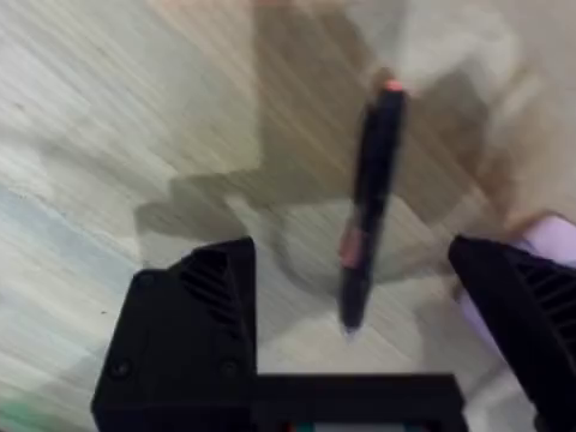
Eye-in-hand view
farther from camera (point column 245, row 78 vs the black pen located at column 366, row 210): The black pen located at column 366, row 210
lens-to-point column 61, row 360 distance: 0.222 m
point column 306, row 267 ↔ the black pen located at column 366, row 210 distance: 0.042 m
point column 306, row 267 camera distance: 0.222 m
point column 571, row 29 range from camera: 0.189 m
